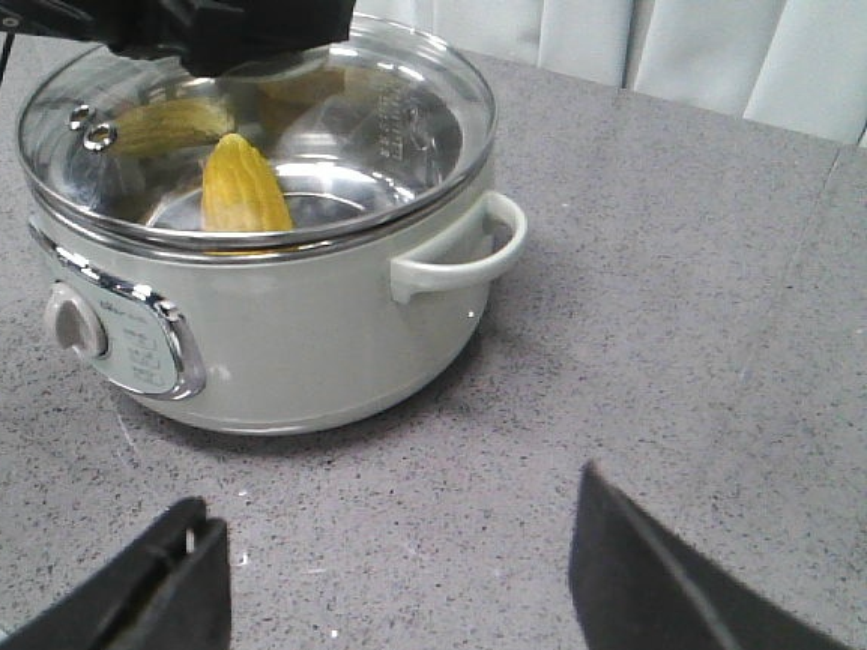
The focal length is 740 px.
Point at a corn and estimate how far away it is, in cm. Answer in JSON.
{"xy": [244, 201], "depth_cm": 40.1}
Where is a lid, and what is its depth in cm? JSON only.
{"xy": [341, 101], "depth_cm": 46.6}
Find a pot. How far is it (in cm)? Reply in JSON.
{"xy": [304, 329], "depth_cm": 32.9}
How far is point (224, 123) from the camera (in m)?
0.477
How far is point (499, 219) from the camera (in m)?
0.354
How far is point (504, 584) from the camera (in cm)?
34.4
